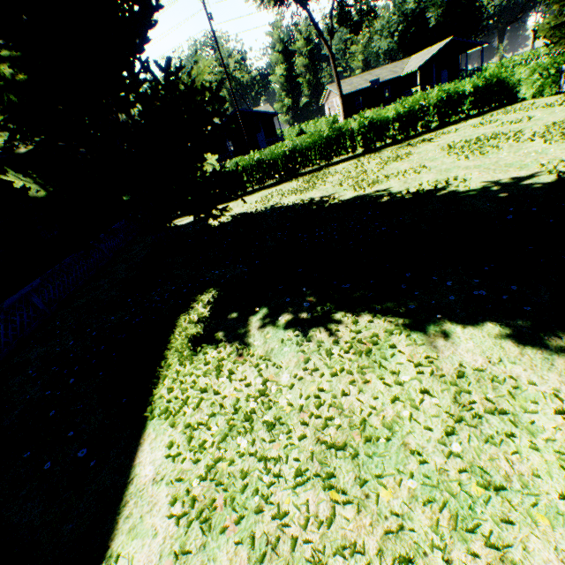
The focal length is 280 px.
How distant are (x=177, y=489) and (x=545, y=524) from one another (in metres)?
3.18

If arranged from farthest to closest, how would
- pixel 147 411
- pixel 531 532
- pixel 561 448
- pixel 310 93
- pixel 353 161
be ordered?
1. pixel 310 93
2. pixel 353 161
3. pixel 147 411
4. pixel 561 448
5. pixel 531 532

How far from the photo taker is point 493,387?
116 inches

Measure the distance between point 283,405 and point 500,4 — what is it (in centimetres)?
12629

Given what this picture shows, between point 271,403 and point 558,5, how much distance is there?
93.4 ft

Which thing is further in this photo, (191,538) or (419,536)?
(191,538)

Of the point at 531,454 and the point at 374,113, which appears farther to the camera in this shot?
the point at 374,113

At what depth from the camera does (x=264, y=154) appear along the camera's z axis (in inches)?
685

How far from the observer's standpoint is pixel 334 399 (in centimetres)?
337

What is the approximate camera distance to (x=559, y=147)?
8484 millimetres

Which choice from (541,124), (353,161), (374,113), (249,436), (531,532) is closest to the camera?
(531,532)

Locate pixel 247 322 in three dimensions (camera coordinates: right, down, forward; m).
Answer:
(-0.66, 0.76, 5.33)

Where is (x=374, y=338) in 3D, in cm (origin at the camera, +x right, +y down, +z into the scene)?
(126, 77, 387)

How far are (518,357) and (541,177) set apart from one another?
6433 mm

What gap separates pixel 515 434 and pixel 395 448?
1027 millimetres

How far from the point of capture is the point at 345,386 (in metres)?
3.48

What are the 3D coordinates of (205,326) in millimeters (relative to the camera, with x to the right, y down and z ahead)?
(-1537, 870, 5621)

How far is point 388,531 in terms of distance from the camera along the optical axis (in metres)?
2.20

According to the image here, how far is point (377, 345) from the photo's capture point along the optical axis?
3.90 meters

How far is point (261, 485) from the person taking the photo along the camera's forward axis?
2.78 m

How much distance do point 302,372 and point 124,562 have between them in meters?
2.52

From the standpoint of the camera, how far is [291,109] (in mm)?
75500

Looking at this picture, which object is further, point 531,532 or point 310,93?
point 310,93
